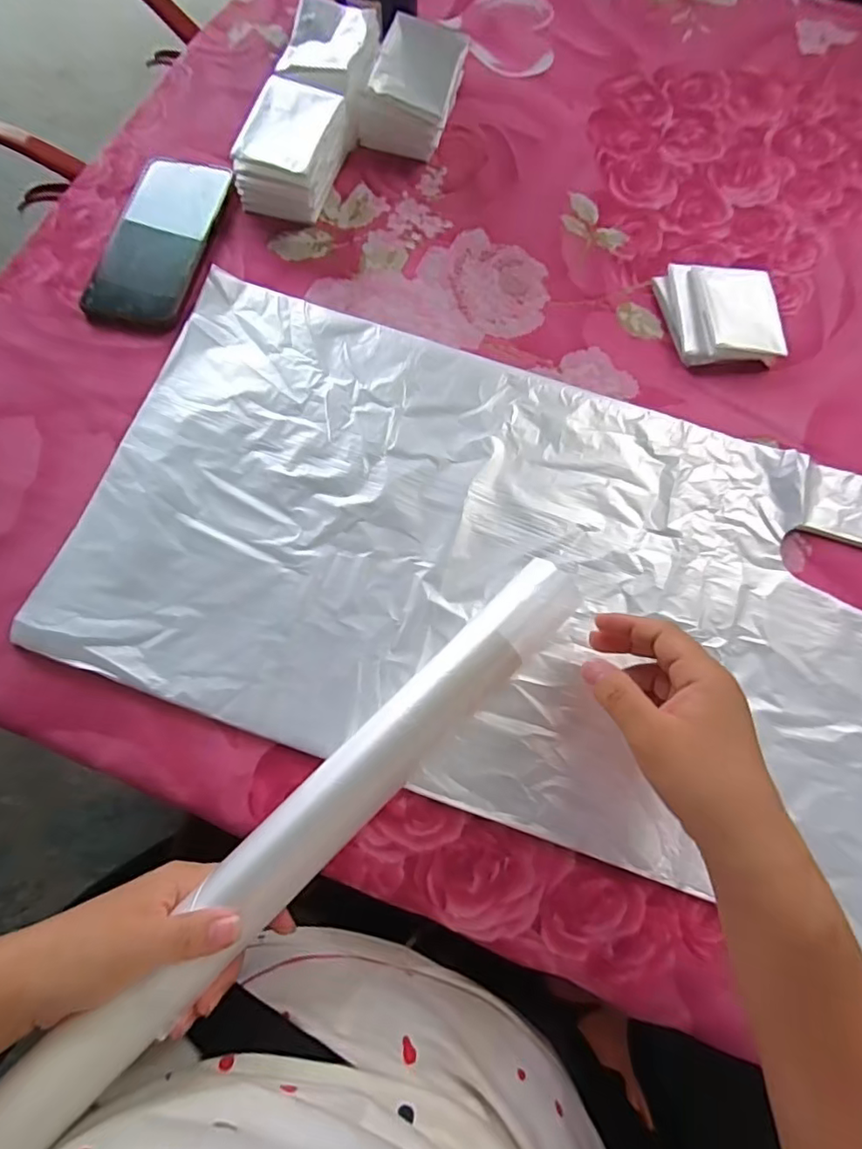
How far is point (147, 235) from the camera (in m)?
0.430
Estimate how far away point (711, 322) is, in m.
0.425
